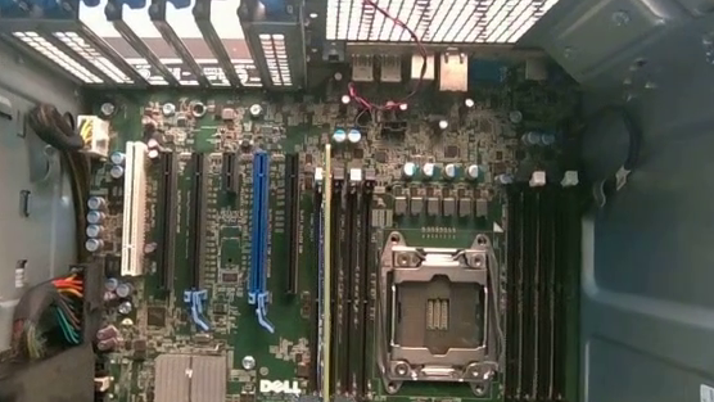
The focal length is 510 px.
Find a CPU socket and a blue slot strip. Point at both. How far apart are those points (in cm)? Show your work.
CPU socket: pixel (438, 329), depth ≈ 32.6 cm
Blue slot strip: pixel (258, 297), depth ≈ 32.0 cm
Gap across the image ≈ 11.7 cm
Depth gap = 32.6 − 32.0 = 0.6 cm
Total distance = √(gap across the image² + depth gap²) = √(11.7² + 0.6²) = 11.7 cm
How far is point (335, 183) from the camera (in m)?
0.320
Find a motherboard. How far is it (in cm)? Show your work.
Location: (298, 245)
Edges: (107, 276), (576, 281)
Span in the image = √((576 − 107)² + (281 − 276)²) = 469 px
Actual span ≈ 30.7 cm
Depth = focal length × actual span ÷ span in the image = 510 × 30.7 ÷ 469 = 33.4 cm
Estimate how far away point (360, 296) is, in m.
0.329
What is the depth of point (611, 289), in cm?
29.8
